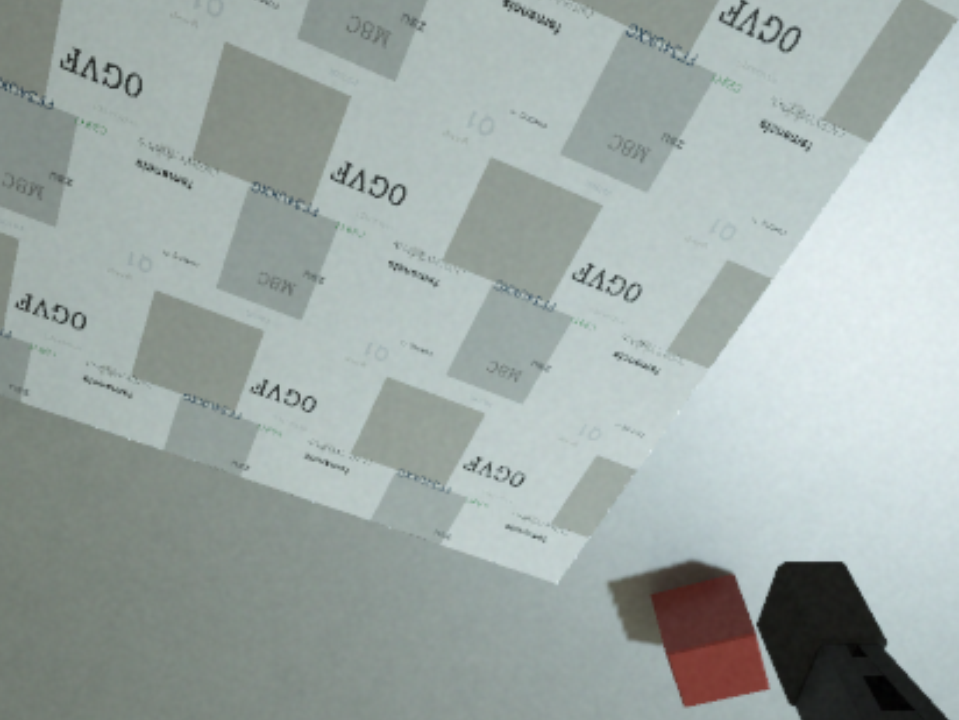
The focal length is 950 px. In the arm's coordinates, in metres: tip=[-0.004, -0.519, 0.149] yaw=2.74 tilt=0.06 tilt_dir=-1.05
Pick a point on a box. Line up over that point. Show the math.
Box: pixel (373, 180)
Going straight down, the gripper lands at: (408, 176)
Error right in the picture: about -0.009 m
Error up in the picture: about -0.001 m
Picture right, in the arm's axes = (cos(yaw), sin(yaw)) = (cos(2.74), sin(2.74)) = (-0.920, 0.391)
Picture up, in the arm's axes = (-sin(yaw), cos(yaw)) = (-0.391, -0.920)
Move = error right * picture right + error up * picture up = -0.009 * (-0.920, 0.391) + (-0.001) * (-0.391, -0.920) = (0.009, -0.003) m
New position = tip + move = (-0.004, -0.519) + (0.009, -0.003) = (0.005, -0.522) m
Distance to move = sqrt(0.009^2 + (-0.003)^2) = 0.009 m
Lined up before the move (within 0.02 m)? 0.009 < 0.02, so yes
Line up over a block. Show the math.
Block: pixel (711, 641)
Going straight down, the gripper lands at: (408, 176)
Error right in the picture: about 0.120 m
Error up in the picture: about -0.178 m
Picture right, in the arm's axes = (cos(yaw), sin(yaw)) = (cos(2.74), sin(2.74)) = (-0.920, 0.391)
Picture up, in the arm's axes = (-sin(yaw), cos(yaw)) = (-0.391, -0.920)
Move = error right * picture right + error up * picture up = 0.120 * (-0.920, 0.391) + (-0.178) * (-0.391, -0.920) = (-0.041, 0.211) m
New position = tip + move = (-0.004, -0.519) + (-0.041, 0.211) = (-0.045, -0.308) m
Distance to move = sqrt((-0.041)^2 + 0.211^2) = 0.215 m
Lined up before the move (within 0.02 m)? 0.215 >= 0.02, so no
